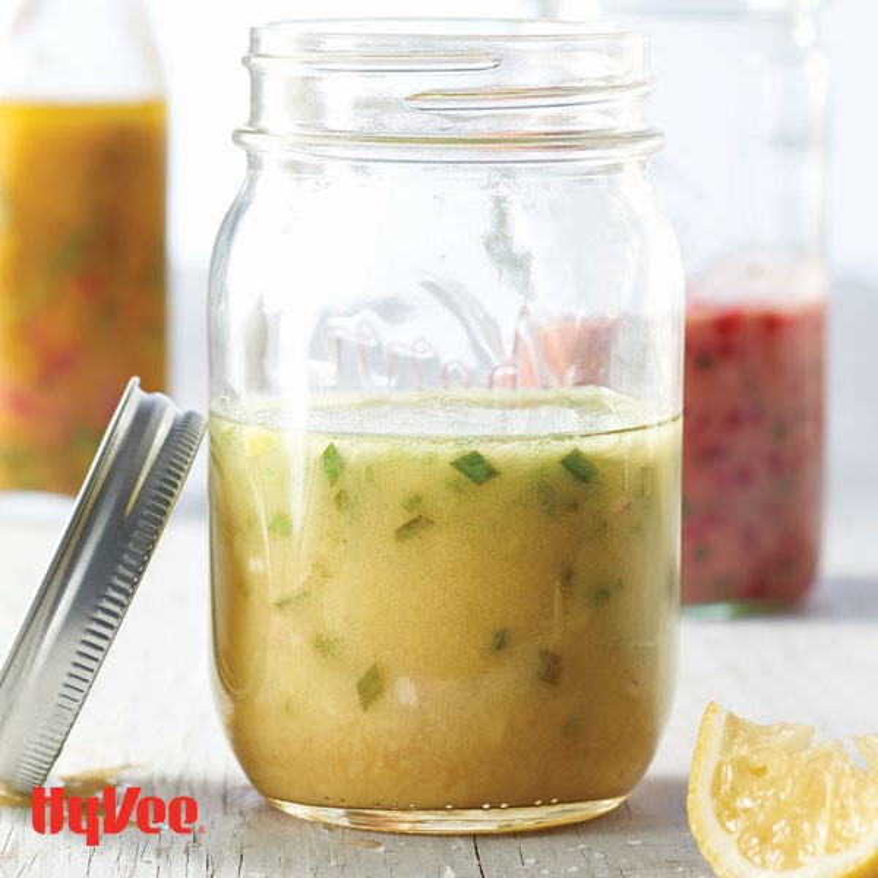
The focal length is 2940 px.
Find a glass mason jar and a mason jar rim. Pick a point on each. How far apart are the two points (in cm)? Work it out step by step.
Glass mason jar: pixel (444, 425), depth ~ 49.5 cm
Mason jar rim: pixel (449, 88), depth ~ 48.8 cm
Gap in the image plane ~ 5.6 cm
Depth gap = 49.5 - 48.8 = 0.7 cm
Total distance = sqrt(gap in the image plane**2 + depth gap**2) = sqrt(5.6**2 + 0.7**2) = 5.6 cm
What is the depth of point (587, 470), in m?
0.49
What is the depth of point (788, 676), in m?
0.61
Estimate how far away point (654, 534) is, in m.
0.50
